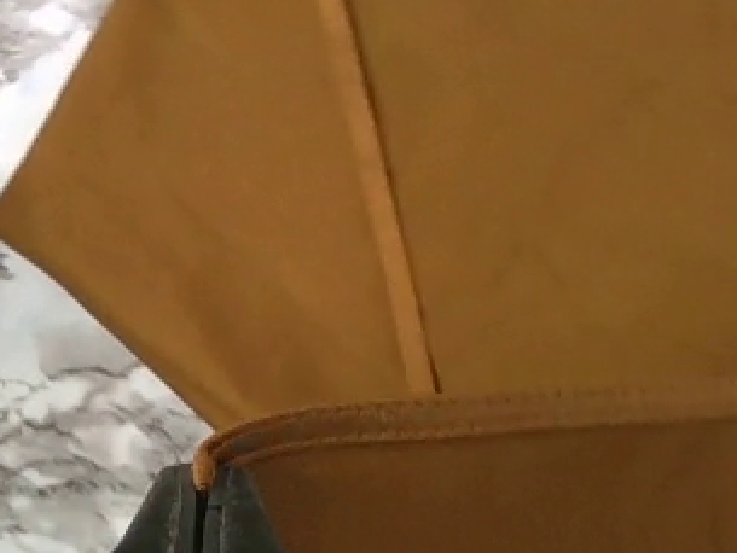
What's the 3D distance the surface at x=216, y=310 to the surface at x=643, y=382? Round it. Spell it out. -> fourteen centimetres
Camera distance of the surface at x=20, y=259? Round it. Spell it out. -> thirty-seven centimetres
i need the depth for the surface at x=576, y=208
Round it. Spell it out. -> twenty-nine centimetres
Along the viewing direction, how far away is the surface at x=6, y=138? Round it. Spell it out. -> thirty-eight centimetres
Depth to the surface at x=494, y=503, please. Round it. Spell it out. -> nineteen centimetres
